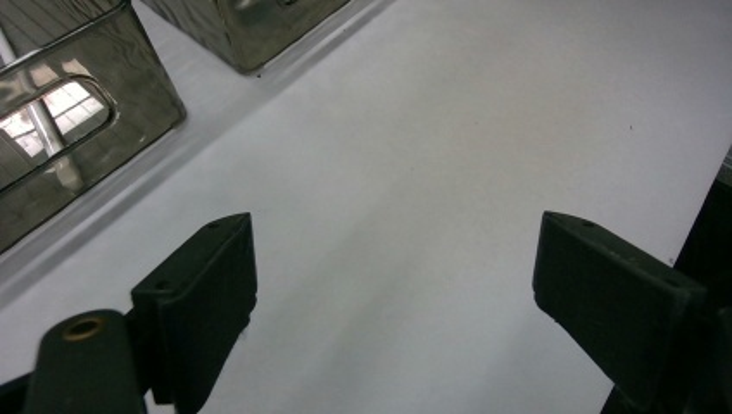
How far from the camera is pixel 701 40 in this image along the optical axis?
28.2cm

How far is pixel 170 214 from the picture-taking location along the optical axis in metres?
0.198

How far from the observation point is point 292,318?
180 mm

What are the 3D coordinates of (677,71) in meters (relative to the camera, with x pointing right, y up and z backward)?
(0.224, 0.098, -0.267)

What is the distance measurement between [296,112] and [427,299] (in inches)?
5.33

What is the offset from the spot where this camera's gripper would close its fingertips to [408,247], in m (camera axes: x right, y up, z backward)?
(0.013, -0.014, -0.085)

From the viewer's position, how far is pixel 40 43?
0.780 ft

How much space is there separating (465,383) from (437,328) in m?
0.027

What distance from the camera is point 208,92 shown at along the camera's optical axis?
0.768ft

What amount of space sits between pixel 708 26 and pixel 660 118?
0.115m

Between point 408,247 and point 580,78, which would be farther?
point 580,78

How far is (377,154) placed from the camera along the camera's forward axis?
222 millimetres

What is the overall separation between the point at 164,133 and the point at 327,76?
10.5 centimetres

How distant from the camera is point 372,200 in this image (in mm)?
209

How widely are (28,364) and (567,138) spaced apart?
30.6cm

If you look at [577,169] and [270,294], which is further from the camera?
[577,169]

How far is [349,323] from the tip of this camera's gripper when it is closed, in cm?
8.4

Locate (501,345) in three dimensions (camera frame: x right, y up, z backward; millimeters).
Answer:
(65, -67, -180)

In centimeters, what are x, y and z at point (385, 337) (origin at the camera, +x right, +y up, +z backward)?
(1.0, -6.2, -17.9)

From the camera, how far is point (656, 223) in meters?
0.213

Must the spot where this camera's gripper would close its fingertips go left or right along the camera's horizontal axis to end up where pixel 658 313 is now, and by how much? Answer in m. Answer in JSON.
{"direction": "right", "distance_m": 0.041}

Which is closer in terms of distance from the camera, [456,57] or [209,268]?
[209,268]

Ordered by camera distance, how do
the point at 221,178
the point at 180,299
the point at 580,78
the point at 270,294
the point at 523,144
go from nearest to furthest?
the point at 180,299
the point at 270,294
the point at 221,178
the point at 523,144
the point at 580,78

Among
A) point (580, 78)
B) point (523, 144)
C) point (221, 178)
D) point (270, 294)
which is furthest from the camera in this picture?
point (580, 78)

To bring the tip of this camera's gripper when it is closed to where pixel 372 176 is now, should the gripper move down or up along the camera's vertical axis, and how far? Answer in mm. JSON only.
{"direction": "up", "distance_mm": 25}

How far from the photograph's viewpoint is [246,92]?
23.6 cm

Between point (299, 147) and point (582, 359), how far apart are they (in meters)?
0.185
